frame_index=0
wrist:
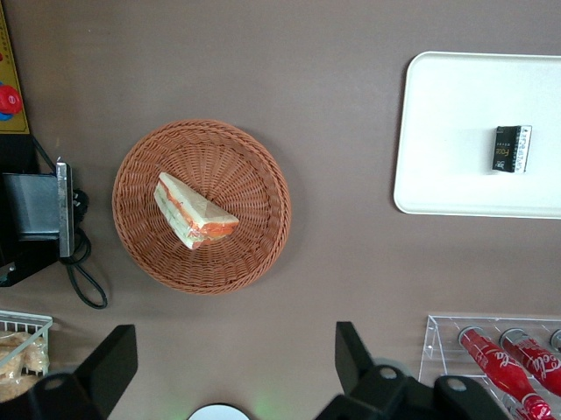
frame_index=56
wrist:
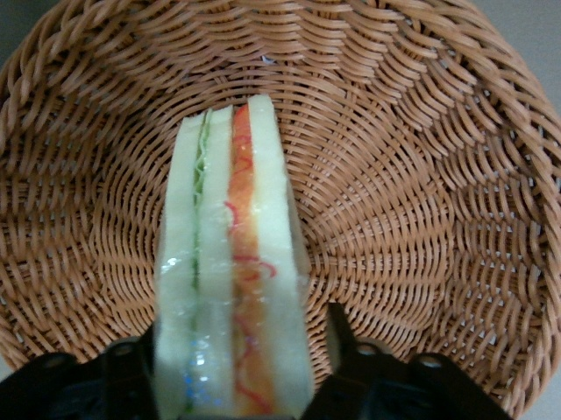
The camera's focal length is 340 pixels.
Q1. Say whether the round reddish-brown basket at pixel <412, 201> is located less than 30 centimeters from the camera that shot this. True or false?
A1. true

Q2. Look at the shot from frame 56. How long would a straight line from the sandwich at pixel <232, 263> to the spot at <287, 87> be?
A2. 10.2 centimeters

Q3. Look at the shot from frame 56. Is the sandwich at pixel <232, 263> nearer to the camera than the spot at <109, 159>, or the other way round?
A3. the sandwich at pixel <232, 263>

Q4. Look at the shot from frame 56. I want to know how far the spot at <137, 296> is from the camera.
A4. 21.7 centimeters

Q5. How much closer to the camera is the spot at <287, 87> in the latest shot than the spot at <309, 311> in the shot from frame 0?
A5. 48.0 centimeters

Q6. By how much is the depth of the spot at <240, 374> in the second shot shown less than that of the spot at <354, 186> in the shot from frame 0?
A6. 48.5 centimeters

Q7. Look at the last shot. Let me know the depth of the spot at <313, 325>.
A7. 20.9 centimeters

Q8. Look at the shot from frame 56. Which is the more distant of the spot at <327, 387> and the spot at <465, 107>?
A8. the spot at <465, 107>

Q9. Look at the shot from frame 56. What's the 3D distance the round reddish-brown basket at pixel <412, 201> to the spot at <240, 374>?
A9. 12.5 centimeters

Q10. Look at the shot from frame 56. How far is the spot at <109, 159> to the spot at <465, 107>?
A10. 18.7 centimeters

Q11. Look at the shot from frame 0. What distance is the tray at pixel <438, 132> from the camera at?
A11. 57.2 centimeters

